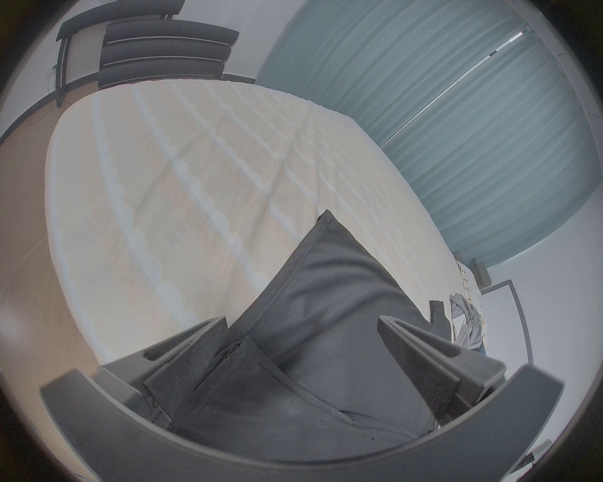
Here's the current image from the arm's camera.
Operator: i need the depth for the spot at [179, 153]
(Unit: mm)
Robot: ~157 millimeters.
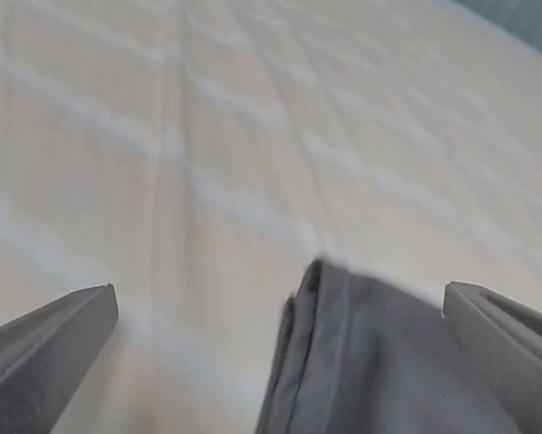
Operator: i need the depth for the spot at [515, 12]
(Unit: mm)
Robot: ~1160 millimeters.
